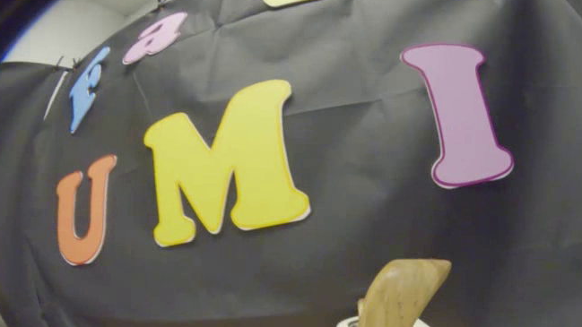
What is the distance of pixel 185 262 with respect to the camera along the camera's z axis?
52.4 cm

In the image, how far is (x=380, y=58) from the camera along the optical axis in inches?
20.59

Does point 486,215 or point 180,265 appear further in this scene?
point 180,265

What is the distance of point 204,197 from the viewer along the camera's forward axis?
54.3cm

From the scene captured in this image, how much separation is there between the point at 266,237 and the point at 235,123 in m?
0.253

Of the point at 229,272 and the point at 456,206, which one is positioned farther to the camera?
the point at 229,272

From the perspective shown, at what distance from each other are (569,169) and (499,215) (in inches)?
7.68

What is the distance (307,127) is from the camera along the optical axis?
20.29 inches

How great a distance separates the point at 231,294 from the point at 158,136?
1.374 ft

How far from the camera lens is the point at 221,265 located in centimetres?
50.0

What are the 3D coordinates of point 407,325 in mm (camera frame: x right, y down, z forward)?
(41, 66, 86)

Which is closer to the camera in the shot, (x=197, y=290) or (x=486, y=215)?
(x=486, y=215)

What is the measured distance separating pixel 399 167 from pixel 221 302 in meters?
0.416

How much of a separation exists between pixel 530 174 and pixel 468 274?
243mm

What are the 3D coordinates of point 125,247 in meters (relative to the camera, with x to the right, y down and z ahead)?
(-0.397, 0.174, 0.582)

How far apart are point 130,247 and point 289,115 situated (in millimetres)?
463

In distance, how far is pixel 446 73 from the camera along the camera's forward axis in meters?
0.464

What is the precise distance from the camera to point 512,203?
40.3cm

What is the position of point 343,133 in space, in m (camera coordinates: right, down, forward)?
(0.084, -0.060, 0.492)

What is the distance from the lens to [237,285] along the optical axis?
1.581ft

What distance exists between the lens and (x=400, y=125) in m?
0.463
